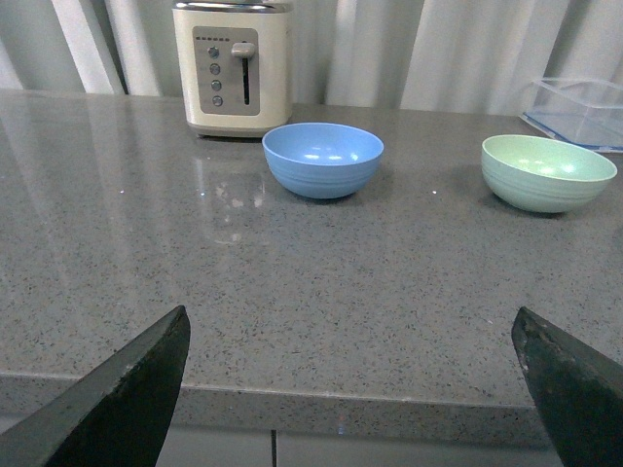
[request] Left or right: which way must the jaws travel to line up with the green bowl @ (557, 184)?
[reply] I'd say right.
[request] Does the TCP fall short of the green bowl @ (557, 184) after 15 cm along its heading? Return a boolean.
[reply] True
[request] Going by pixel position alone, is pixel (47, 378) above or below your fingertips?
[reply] In the shot, pixel (47, 378) is below the fingertips.
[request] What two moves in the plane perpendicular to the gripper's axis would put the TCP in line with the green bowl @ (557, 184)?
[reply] Move the gripper 22.9 cm right and 7.1 cm down.
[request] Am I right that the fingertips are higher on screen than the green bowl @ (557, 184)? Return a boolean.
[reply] False.
